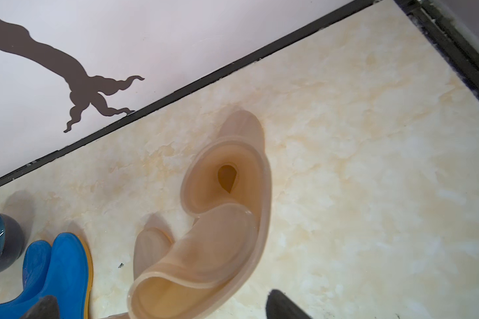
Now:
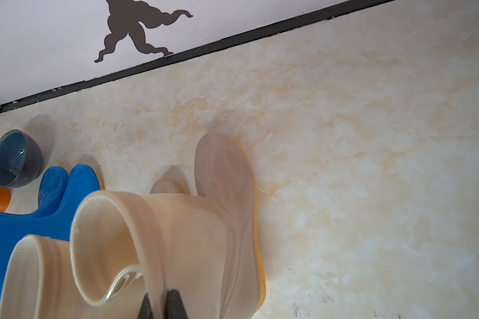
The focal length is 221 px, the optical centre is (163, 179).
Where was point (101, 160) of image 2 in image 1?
[83, 224]
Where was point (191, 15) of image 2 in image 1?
[143, 78]
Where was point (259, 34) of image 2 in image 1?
[205, 82]
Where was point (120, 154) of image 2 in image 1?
[100, 214]
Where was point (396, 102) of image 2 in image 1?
[331, 116]
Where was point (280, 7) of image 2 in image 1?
[217, 58]
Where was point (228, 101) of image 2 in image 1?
[191, 144]
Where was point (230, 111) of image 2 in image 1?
[194, 152]
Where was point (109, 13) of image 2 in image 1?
[70, 90]
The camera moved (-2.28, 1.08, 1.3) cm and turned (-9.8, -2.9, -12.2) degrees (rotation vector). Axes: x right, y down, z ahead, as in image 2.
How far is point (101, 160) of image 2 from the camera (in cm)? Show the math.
Same point in image 1: (83, 224)
Lens distortion: small
Without the rotation = (83, 224) rotated by (9.8, 2.9, 12.2) degrees = (93, 169)
Shift in y = 169 - 160 = 9 px, too small to triangulate
Depth ≈ 51.2 cm
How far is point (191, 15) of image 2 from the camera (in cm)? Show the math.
Same point in image 1: (143, 78)
Lens distortion: small, but non-square pixels can throw off triangulation
Depth ≈ 43.3 cm
